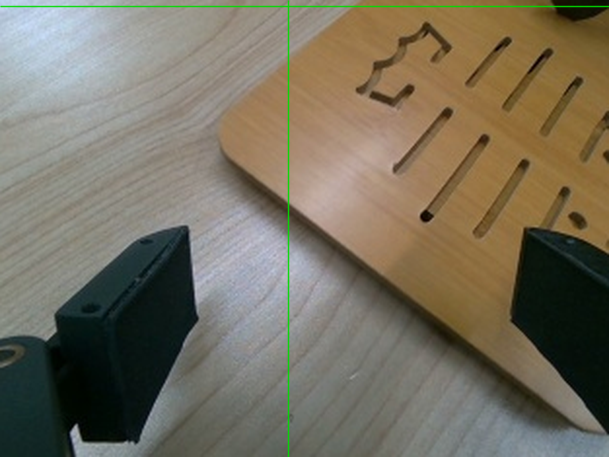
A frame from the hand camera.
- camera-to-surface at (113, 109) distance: 142 mm
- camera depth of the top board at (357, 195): 128 mm
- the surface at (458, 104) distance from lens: 145 mm
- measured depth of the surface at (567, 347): 77 mm
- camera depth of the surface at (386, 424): 109 mm
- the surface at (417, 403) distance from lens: 112 mm
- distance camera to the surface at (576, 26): 167 mm
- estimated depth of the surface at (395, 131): 138 mm
